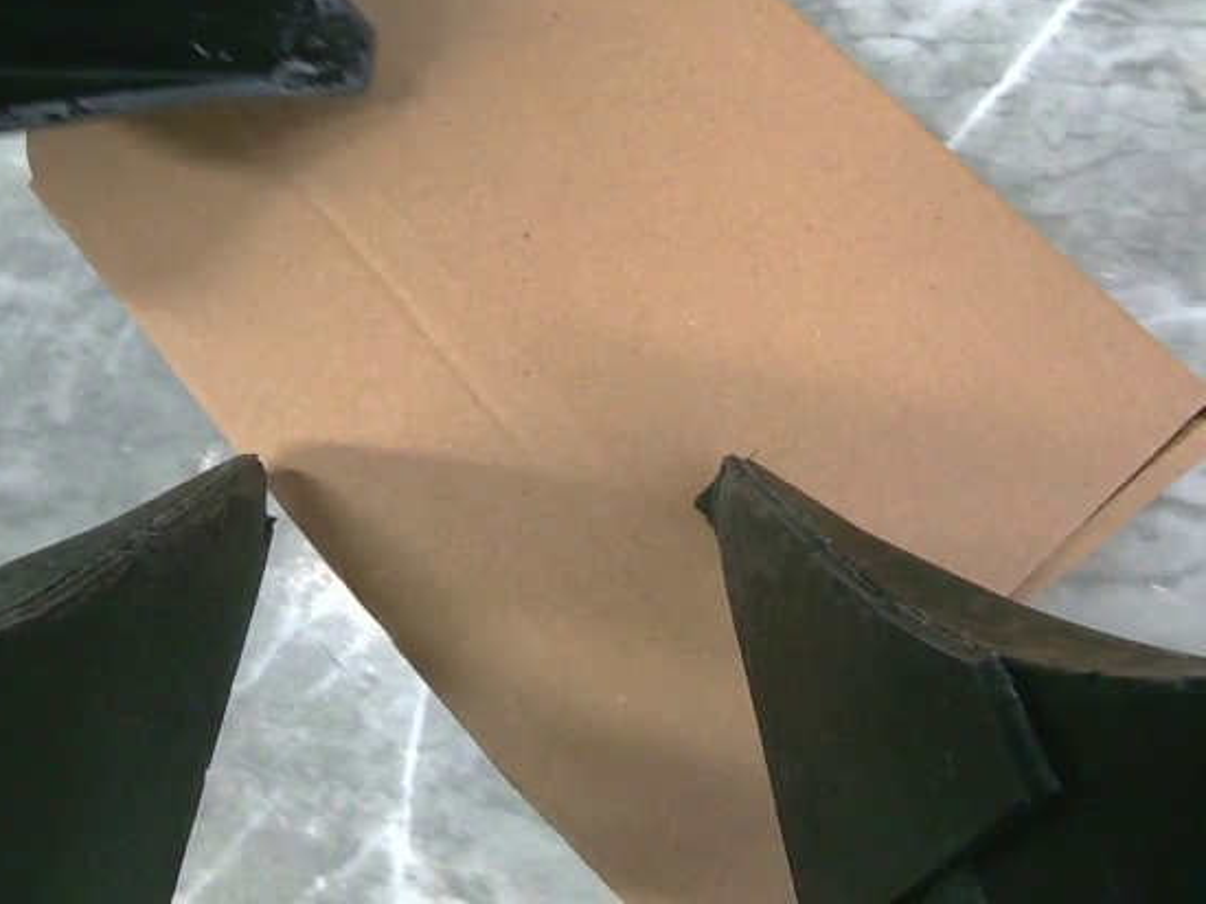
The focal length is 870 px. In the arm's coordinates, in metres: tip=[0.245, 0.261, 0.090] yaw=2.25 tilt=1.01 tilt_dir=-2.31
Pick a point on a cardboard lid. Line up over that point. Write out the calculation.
Cardboard lid: pixel (619, 240)
Where the gripper would land: (495, 479)
Gap right in the picture ≈ 0.021 m
Gap up in the picture ≈ 0.045 m
Picture right, in the arm's axes = (cos(yaw), sin(yaw)) = (cos(2.25), sin(2.25)) = (-0.628, 0.778)
Picture up, in the arm's axes = (-sin(yaw), cos(yaw)) = (-0.778, -0.628)
Move = gap right × picture right + gap up × picture up = 0.021 × (-0.628, 0.778) + 0.045 × (-0.778, -0.628) = (-0.048, -0.012) m
Target = tip + move = (0.245, 0.261) + (-0.048, -0.012) = (0.197, 0.249) m
Length of the move = √((-0.048)² + (-0.012)²) = 0.049 m
Lined up already (within 0.02 m)? 0.049 ≥ 0.02, so no
